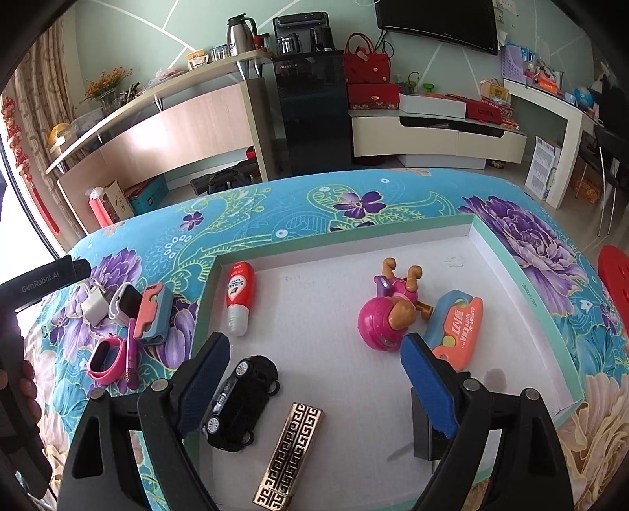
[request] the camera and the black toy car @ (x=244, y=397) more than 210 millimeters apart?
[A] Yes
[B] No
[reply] B
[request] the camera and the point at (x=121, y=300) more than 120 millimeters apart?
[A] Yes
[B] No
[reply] A
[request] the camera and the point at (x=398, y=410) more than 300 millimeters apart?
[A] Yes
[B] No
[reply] B
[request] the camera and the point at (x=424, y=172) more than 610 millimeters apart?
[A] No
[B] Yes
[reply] A
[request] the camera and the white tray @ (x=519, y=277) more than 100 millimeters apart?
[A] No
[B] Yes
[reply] B
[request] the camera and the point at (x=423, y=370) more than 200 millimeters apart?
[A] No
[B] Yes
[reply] A
